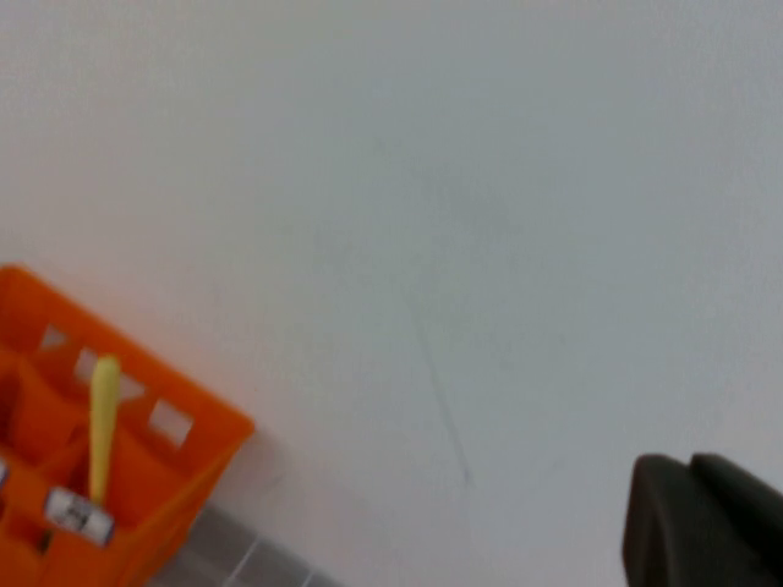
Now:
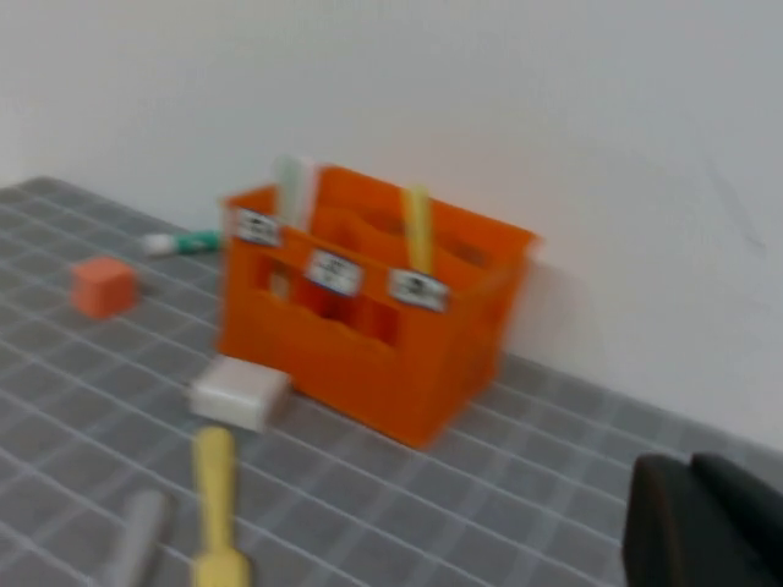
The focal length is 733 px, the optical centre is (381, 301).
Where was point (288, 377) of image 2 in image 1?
out of view
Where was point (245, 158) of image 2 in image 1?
out of view
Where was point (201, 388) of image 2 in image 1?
out of view
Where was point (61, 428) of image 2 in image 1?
out of view
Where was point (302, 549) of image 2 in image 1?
out of view
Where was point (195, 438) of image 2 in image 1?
out of view
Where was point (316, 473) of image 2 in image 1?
out of view
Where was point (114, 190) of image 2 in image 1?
out of view
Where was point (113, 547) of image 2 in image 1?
out of view
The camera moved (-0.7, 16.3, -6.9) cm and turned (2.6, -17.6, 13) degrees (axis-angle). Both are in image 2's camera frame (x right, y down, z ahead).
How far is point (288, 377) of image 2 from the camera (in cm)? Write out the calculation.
Same point in image 1: out of view, so can't triangulate
Depth: about 53.2 cm
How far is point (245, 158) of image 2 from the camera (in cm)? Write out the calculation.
Same point in image 1: out of view, so can't triangulate
Depth: about 68.1 cm
